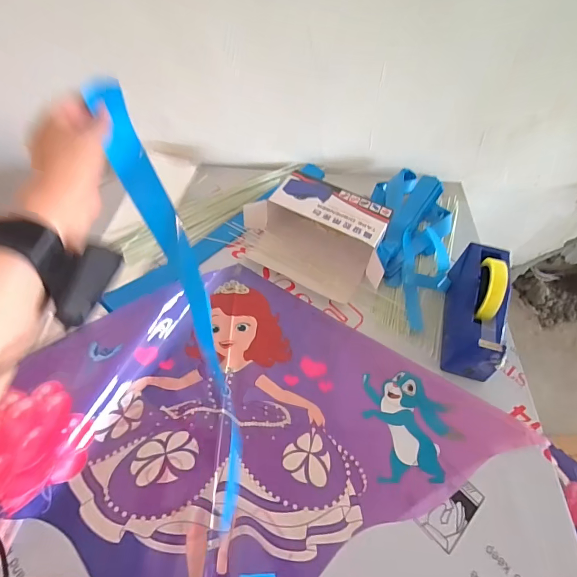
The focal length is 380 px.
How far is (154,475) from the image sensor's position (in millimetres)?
503

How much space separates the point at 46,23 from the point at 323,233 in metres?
0.650

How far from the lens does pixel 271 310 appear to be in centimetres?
65.3

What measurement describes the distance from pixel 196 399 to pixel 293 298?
23.0 centimetres

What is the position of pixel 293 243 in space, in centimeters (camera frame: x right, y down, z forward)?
(1.0, -8.5, 72.7)

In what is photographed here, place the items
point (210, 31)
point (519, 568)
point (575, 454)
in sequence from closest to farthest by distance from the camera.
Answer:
point (519, 568) < point (210, 31) < point (575, 454)

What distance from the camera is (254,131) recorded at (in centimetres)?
83.8

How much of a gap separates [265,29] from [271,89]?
0.104 m

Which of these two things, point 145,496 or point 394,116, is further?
point 394,116

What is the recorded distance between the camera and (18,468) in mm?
474

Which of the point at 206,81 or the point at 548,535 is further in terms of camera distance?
the point at 206,81

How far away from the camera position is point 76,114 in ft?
1.182

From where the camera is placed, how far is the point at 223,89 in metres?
0.790

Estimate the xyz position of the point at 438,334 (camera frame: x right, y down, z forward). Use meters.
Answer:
(0.247, 0.077, 0.633)

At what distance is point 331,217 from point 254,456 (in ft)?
1.315

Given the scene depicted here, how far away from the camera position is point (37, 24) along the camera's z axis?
2.359ft

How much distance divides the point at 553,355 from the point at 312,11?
1058mm

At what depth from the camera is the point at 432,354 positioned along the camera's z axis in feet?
2.022

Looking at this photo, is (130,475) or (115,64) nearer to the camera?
(130,475)

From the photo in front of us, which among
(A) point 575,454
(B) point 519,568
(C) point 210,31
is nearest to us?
(B) point 519,568

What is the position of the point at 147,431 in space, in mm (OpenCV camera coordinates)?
(-196, 199, 532)

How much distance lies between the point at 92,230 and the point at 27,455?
15.23 inches

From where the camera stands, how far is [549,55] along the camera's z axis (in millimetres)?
688
